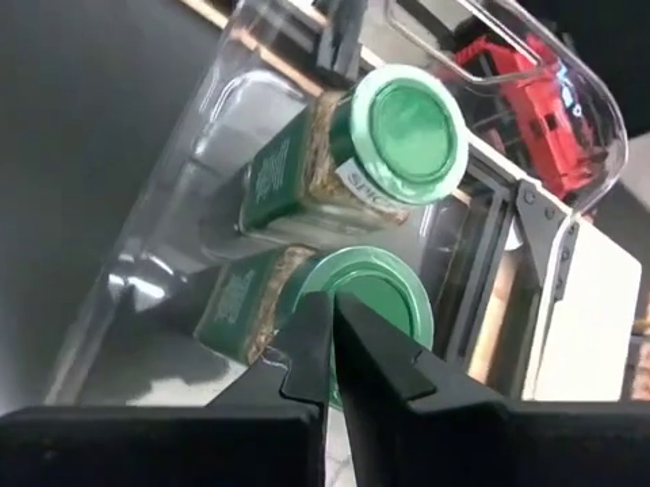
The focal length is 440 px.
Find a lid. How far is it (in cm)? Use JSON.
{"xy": [409, 137], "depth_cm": 13.4}
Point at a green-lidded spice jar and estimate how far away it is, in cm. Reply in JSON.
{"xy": [336, 275], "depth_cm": 12.0}
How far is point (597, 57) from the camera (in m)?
1.180
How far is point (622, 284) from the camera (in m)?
0.352
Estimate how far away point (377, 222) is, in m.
0.157
